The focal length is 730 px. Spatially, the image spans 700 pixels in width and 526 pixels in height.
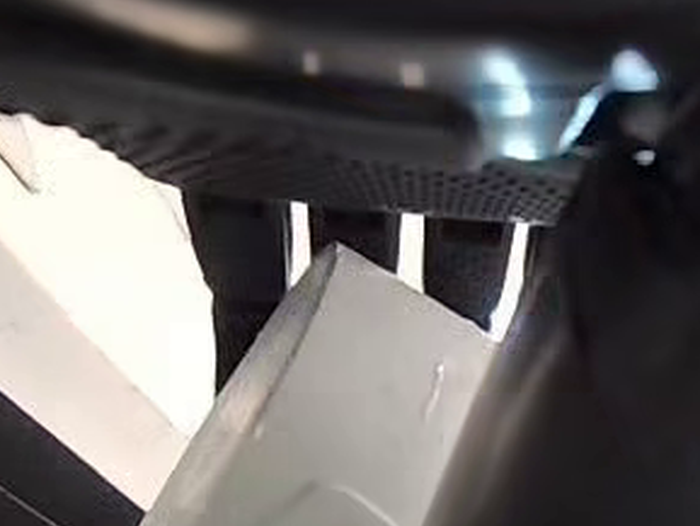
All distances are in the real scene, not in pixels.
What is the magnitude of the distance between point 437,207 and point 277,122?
0.03 m

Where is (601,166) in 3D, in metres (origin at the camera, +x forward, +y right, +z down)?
(0.061, 0.021, -0.008)

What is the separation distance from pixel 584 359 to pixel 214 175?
4.7 centimetres

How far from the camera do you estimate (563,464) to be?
0.06 m

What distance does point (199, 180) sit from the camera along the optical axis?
0.09 metres

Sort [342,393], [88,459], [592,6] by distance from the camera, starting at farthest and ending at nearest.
[88,459]
[342,393]
[592,6]

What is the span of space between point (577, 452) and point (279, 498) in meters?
0.05

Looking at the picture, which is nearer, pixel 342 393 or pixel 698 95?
pixel 698 95

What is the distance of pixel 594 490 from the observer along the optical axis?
57mm

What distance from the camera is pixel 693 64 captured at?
0.05 m

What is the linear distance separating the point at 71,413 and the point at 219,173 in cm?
30.2

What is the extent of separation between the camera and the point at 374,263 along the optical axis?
12.2 centimetres

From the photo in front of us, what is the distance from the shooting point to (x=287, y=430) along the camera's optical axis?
0.325ft

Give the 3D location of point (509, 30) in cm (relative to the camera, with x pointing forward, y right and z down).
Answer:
(5.4, 1.1, -1.6)

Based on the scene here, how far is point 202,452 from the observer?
3.99 inches

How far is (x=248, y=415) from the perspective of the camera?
0.10 m

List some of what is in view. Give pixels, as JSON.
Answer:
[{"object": "mug", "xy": [287, 502]}]
